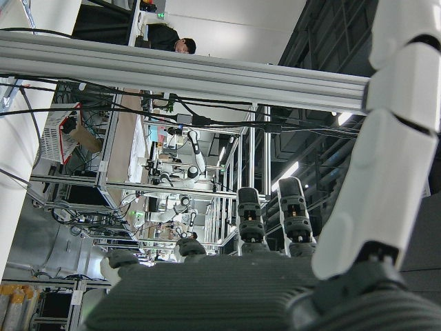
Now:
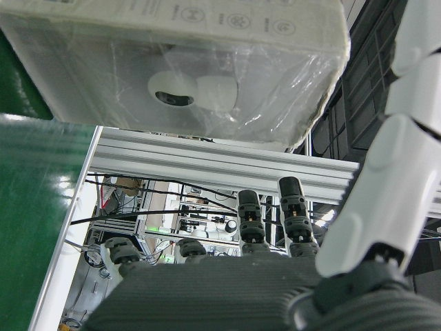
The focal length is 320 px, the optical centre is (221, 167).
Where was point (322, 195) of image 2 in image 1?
[207, 89]
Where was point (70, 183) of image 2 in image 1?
out of view
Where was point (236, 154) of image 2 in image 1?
[127, 53]
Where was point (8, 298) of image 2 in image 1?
out of view
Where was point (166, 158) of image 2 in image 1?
[58, 57]
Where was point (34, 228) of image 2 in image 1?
out of view
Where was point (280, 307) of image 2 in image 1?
on the gripper
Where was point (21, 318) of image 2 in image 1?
out of view
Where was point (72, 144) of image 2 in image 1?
out of view
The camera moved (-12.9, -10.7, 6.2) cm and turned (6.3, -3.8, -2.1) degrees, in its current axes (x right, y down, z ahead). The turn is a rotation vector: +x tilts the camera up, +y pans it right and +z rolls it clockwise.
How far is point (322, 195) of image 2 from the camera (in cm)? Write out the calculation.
Same point in image 1: (207, 89)
Lens distortion: small
With the camera's turn undone = (207, 89) rotated by (-6.3, 3.8, 2.1) degrees = (230, 125)
Shift in x = 230 - 322 = -92 px
Pixels from centre = 230 - 221 = 9 px
Depth = (focal length * move right - pixels from centre * move ahead) / shift = (320 * (-12.9) - 9 * 6.2) / (-92) = (-4128 - 55.8) / (-92) = -4183.8 / (-92) = 45.5 cm
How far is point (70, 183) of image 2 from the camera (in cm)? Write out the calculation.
Same point in image 1: out of view, so can't triangulate
Estimated depth: about 26.2 cm
